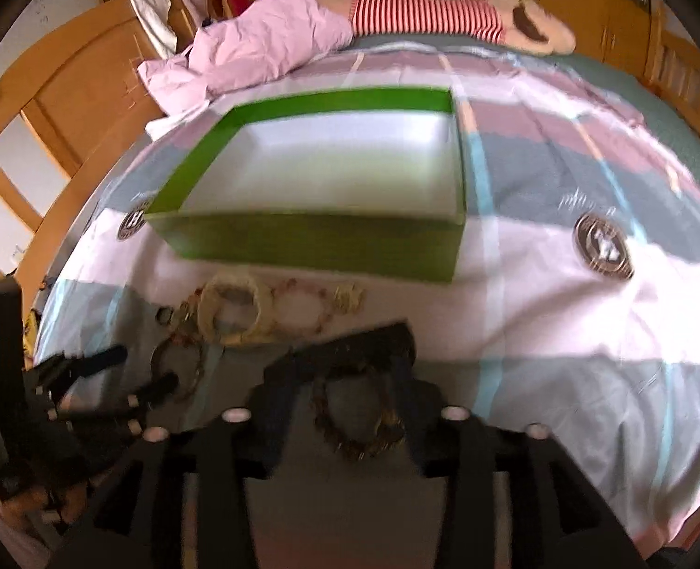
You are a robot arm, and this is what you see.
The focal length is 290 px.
**Calculate the distance from the spot at (438, 399) to the spot at (169, 264). Measure in cm. Just the number.**
30.4

**Roughly how far is the spot at (416, 203) from the spot at (532, 321) in the actual scene in cm? Just the number.**
14.5

**Could you estimate how far the spot at (170, 86) is from the camera in cm? Just the number.**
45.0

